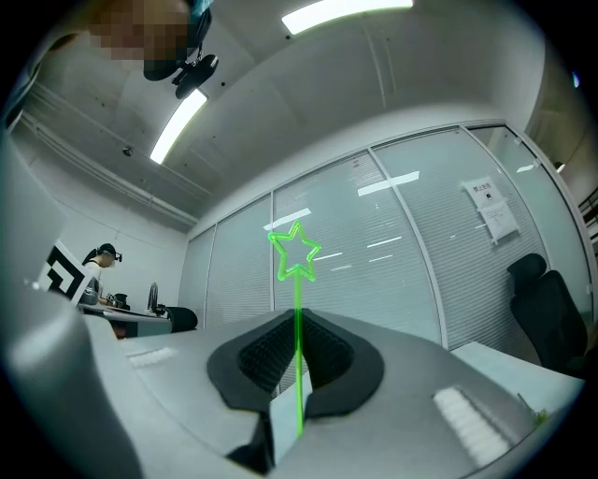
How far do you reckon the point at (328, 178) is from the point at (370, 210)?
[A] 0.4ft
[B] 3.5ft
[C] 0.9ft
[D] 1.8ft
D
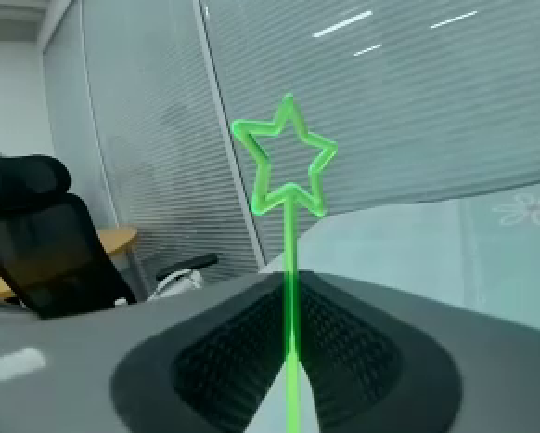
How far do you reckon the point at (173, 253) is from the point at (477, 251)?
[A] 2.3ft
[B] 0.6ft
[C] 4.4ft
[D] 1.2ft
C
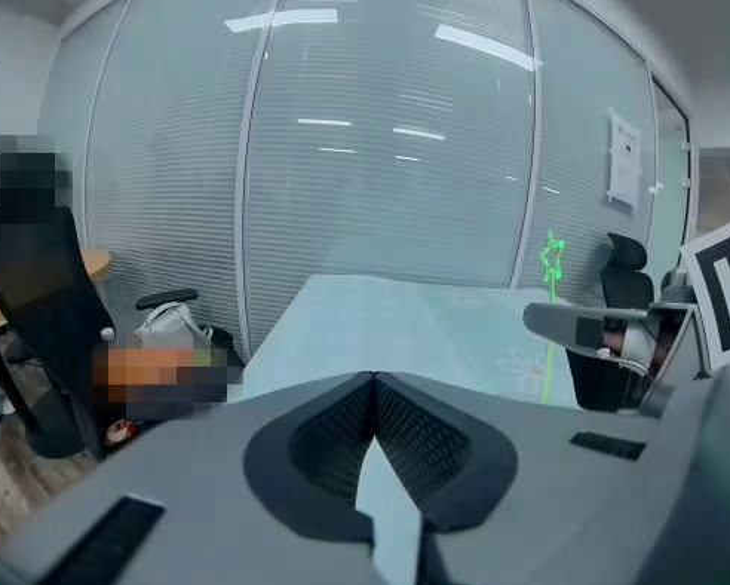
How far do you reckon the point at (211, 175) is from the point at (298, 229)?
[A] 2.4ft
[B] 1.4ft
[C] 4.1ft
B
